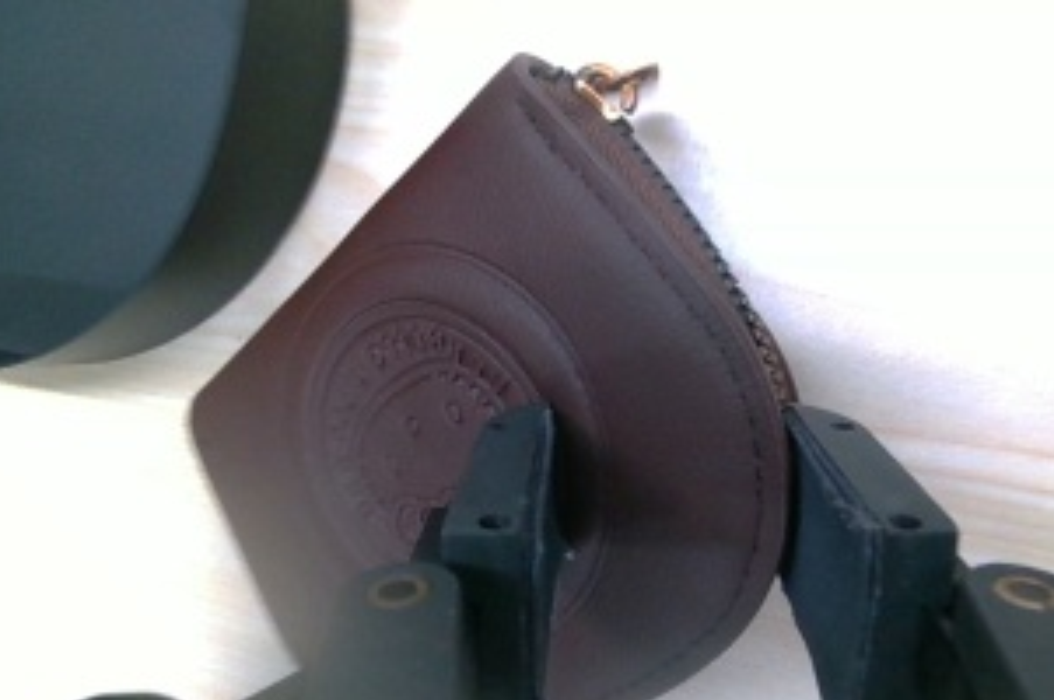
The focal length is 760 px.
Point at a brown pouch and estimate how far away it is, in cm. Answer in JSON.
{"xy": [530, 285], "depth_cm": 9.5}
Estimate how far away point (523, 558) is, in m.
0.072
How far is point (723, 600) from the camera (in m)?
0.097
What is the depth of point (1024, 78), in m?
0.127
